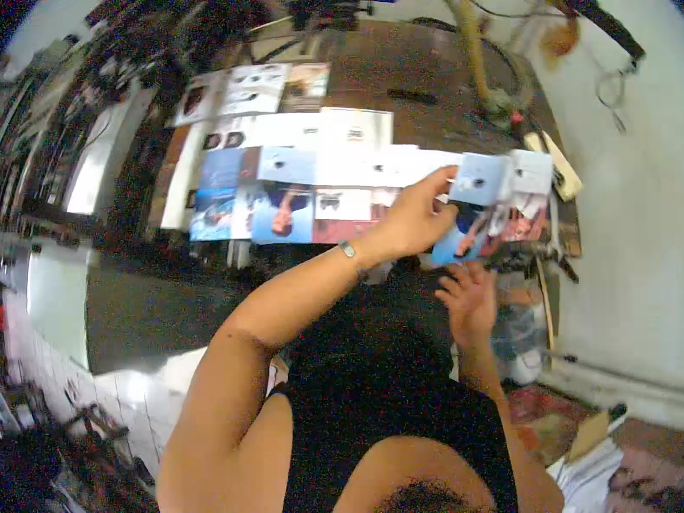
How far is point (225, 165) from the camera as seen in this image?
479mm

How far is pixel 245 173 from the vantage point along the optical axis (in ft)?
1.55

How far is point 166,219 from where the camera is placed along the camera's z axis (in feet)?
1.56

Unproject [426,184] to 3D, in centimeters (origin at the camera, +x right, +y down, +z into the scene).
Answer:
(10.1, -8.7, 30.2)

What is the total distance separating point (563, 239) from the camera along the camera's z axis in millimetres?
441

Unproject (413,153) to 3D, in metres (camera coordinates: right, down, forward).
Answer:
(0.134, -0.196, 0.466)

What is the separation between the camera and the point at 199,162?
0.49m

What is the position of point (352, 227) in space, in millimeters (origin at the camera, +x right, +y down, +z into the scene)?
(18, -52, 471)

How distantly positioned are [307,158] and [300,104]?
15.8 centimetres

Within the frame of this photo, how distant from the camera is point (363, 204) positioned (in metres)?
0.46

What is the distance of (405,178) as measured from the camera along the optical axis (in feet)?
1.50

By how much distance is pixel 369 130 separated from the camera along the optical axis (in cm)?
50.0

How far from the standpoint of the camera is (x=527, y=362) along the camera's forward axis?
742 mm
